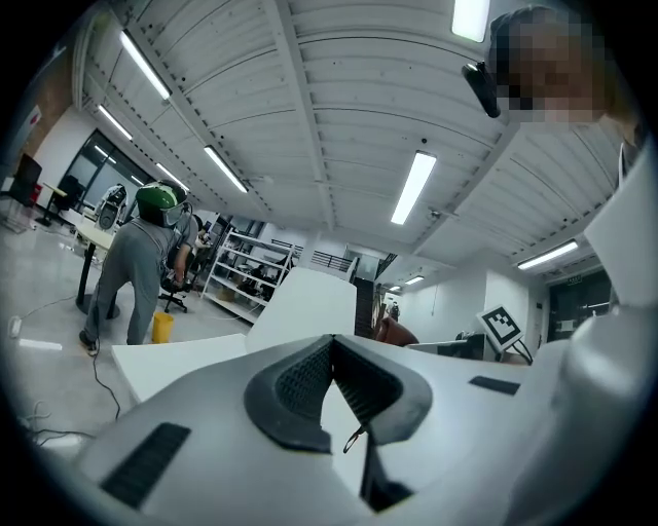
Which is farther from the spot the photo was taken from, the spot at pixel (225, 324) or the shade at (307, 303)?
spot at pixel (225, 324)
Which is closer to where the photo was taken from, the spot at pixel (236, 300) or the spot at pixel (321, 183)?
spot at pixel (321, 183)
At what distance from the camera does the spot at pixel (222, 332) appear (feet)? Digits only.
6.8
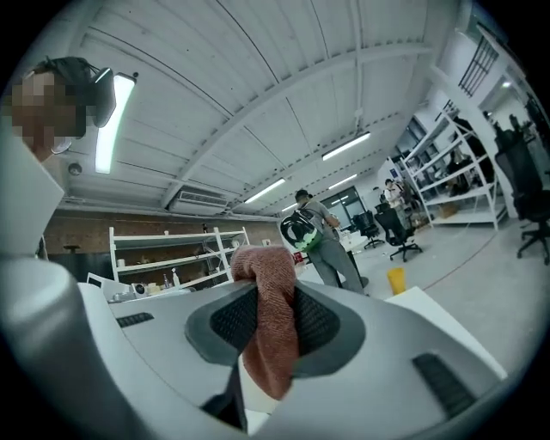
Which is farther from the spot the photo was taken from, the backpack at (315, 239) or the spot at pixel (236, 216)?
spot at pixel (236, 216)
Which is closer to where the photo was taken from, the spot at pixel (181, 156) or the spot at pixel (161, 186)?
spot at pixel (181, 156)
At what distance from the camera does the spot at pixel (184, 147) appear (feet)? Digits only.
5.3
